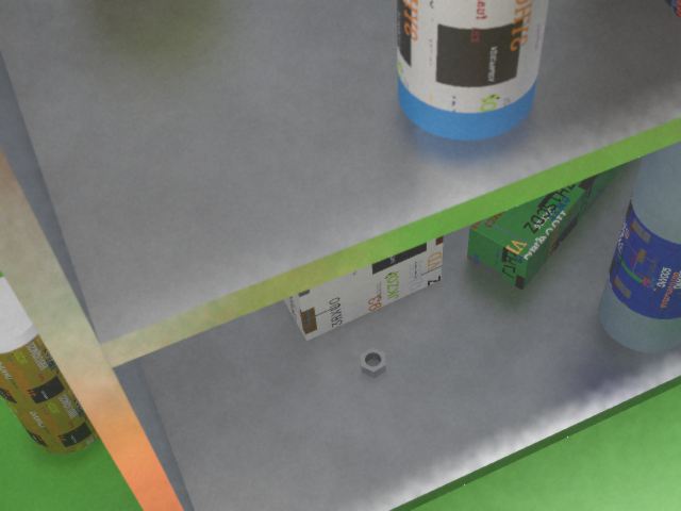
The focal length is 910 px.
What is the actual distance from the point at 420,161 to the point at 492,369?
27.6cm

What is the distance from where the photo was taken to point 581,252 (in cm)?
65.2

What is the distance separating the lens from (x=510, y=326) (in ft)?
2.027

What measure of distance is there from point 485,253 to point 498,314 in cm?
4.3

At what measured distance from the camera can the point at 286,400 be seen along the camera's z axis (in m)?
0.593

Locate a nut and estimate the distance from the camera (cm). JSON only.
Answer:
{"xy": [370, 356], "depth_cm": 60.5}

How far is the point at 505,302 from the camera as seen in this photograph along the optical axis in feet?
2.065

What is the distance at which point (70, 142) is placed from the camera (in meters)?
0.373

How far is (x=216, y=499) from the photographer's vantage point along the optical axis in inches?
21.83

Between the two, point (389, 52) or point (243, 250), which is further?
point (389, 52)

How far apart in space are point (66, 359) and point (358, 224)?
0.114 metres

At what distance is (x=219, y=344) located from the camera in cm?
62.2

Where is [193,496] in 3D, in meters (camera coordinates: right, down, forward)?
(-0.090, 0.148, 0.557)

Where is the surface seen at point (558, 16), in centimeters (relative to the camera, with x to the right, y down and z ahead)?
(9.7, -10.6, 40.4)

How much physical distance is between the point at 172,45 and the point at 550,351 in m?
0.332

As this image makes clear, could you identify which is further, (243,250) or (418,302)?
(418,302)

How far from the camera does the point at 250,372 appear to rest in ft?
1.993

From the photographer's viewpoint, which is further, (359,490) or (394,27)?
(359,490)
